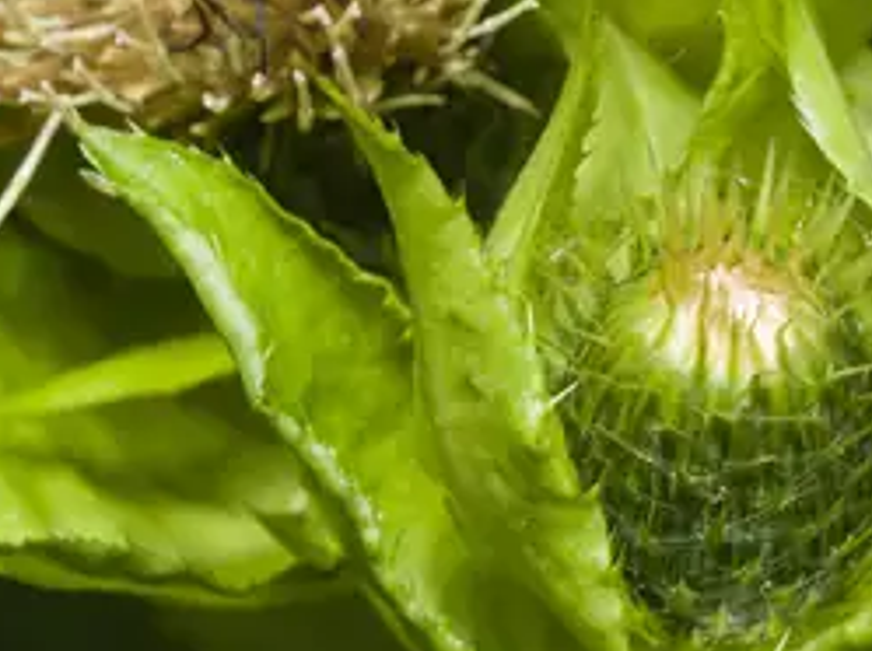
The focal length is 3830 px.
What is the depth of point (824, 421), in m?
0.104
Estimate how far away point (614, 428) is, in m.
0.104
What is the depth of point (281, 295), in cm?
10.3
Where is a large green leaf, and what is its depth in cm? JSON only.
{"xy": [492, 404], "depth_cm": 10.1}
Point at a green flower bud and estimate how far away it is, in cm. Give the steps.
Pixel: (744, 397)
Endpoints: (733, 176), (751, 642)
Span in the image = √((751 - 733)² + (642 - 176)²) = 466 px
True span ≈ 1.3 cm
Distance from the camera = focal length · true span / span in the image = 3830 · 1.3 / 466 = 10.7 cm
